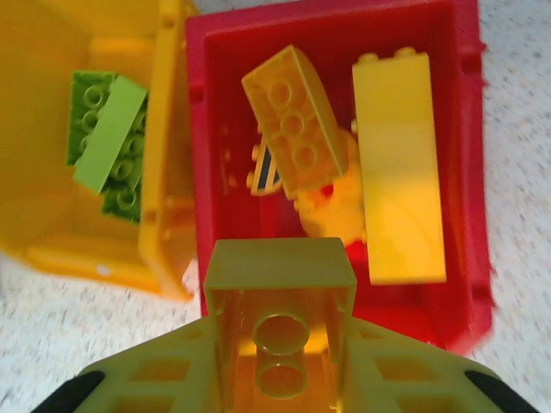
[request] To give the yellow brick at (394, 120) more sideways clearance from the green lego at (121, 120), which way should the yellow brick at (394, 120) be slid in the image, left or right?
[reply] right
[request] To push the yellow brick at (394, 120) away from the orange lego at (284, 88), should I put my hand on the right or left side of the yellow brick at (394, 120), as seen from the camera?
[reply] left
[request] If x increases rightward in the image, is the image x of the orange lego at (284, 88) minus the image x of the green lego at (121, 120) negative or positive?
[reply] positive
